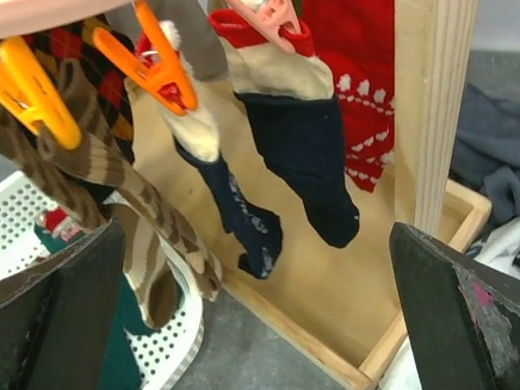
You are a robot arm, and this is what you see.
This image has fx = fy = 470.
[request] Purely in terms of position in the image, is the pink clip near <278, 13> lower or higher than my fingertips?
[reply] higher
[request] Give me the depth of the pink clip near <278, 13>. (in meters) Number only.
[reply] 0.234
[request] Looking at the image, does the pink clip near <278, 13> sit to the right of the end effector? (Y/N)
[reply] Y
